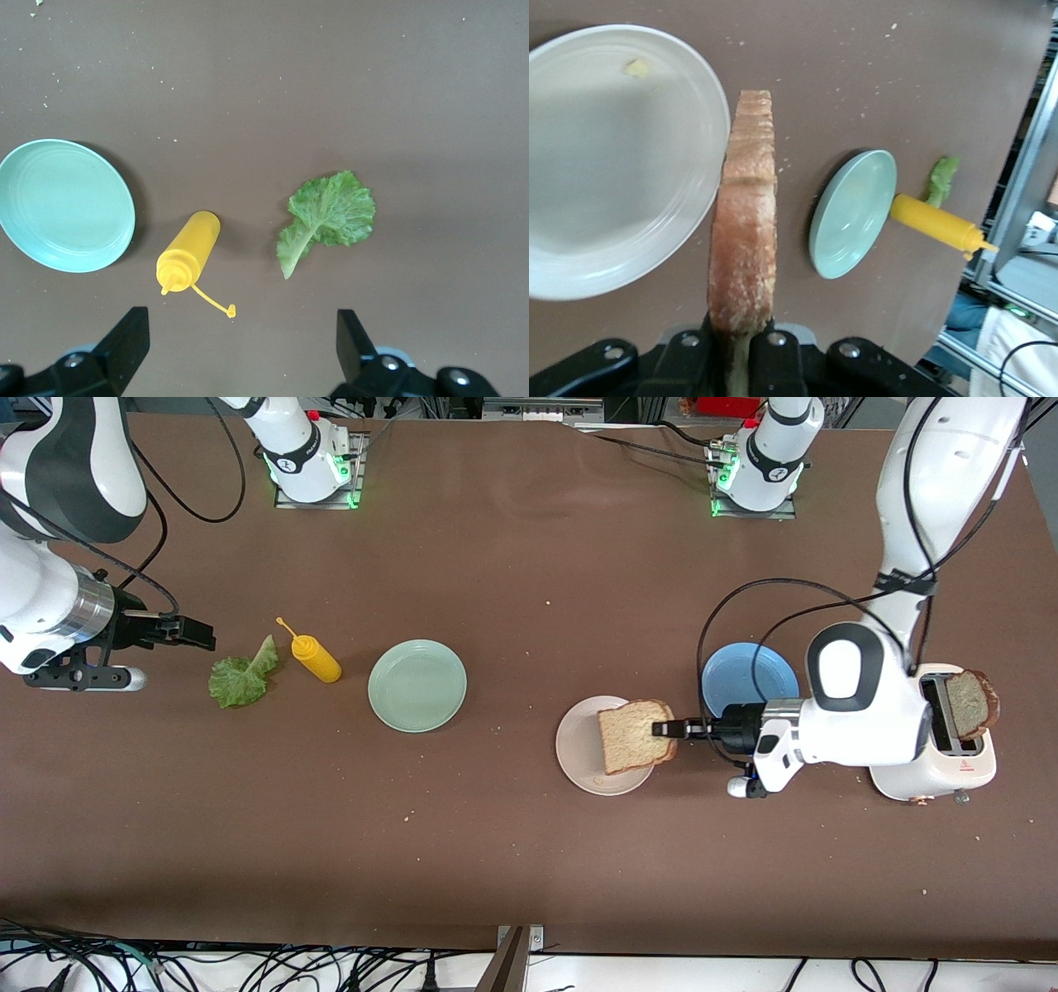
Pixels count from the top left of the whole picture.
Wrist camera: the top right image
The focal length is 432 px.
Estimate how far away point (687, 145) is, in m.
0.350
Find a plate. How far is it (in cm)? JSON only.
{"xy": [577, 162], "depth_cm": 28.9}
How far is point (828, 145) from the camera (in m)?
0.540
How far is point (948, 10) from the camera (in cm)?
66.9
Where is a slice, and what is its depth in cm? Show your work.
Position in the image: (744, 217)
Opposite edges: (710, 246), (776, 249)
Apparent size = √((776 − 710)² + (249 − 246)²) = 66 px
Real size ≈ 1.8 cm
Depth = focal length × real size / apparent size = 432 × 1.8 / 66 = 11.8 cm
